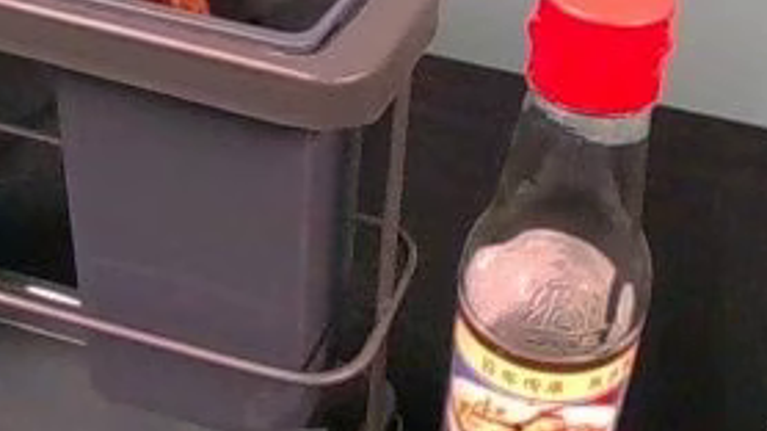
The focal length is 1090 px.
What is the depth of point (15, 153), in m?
0.434
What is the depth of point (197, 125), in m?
0.223
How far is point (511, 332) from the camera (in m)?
0.249
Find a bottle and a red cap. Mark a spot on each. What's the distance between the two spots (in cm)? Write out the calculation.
Bottle: at (558, 263), depth ≈ 24.3 cm
Red cap: at (600, 29), depth ≈ 21.5 cm
Difference in the image plane ≈ 5.2 cm
Depth difference = 24.3 − 21.5 = 2.8 cm
Straight-line distance = √(difference in the image plane² + depth difference²) = √(5.2² + 2.8²) = 5.9 cm
